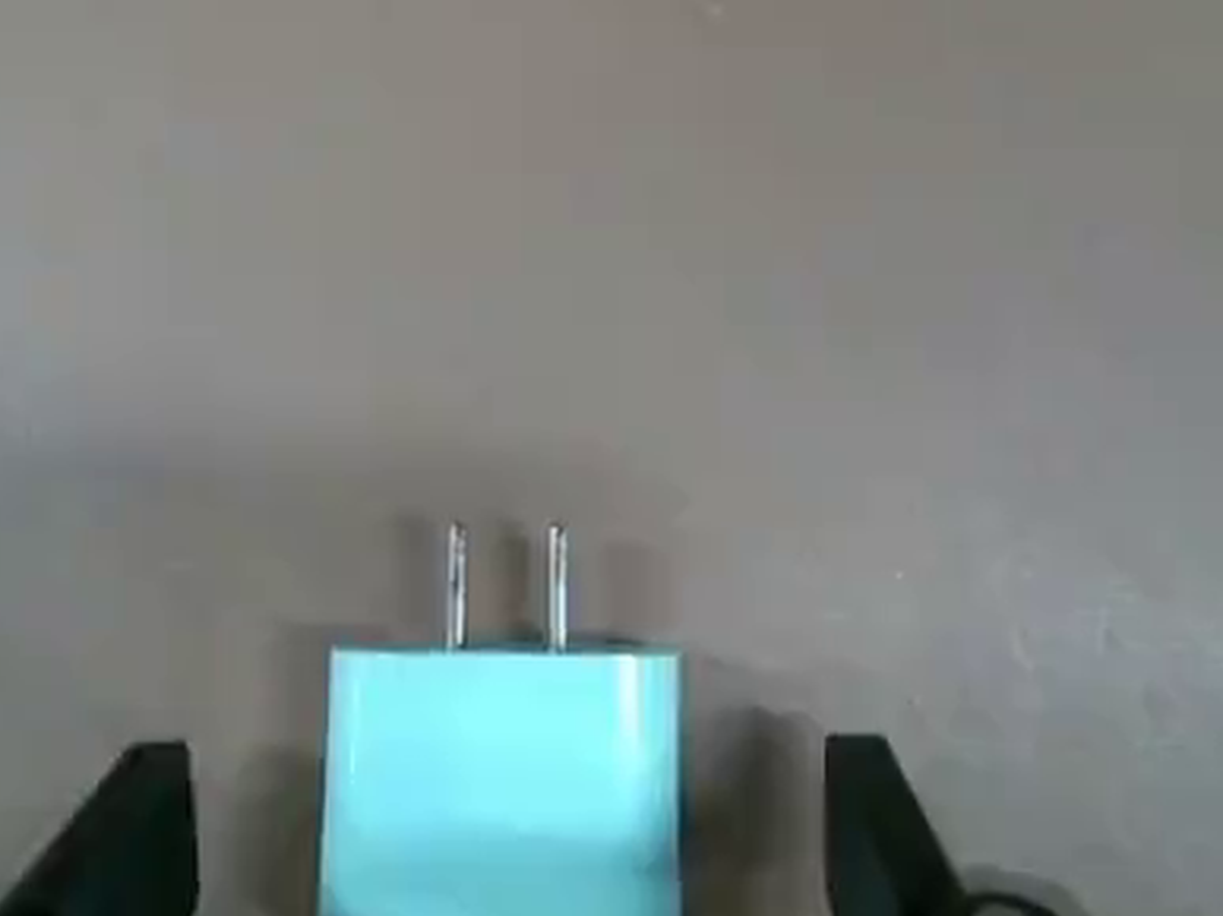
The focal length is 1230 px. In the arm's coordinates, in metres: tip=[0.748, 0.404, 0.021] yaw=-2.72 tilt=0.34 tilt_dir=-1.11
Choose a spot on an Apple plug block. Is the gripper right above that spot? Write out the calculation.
Apple plug block: at (504, 860)
Where the gripper would land: (518, 759)
Gap right in the image: about -0.001 m
Gap up in the image: about -0.009 m
Image right, in the arm's axes = (cos(yaw), sin(yaw)) = (cos(-2.72), sin(-2.72)) = (-0.912, -0.409)
Image up, in the arm's axes = (-sin(yaw), cos(yaw)) = (0.409, -0.912)
Move = gap right * image right + gap up * image up = -0.001 * (-0.912, -0.409) + (-0.009) * (0.409, -0.912) = (-0.003, 0.009) m
New position = tip + move = (0.748, 0.404) + (-0.003, 0.009) = (0.745, 0.413) m
Distance to move = sqrt((-0.003)^2 + 0.009^2) = 0.009 m
Lined up (within 0.02 m)? 0.009 < 0.02, so yes
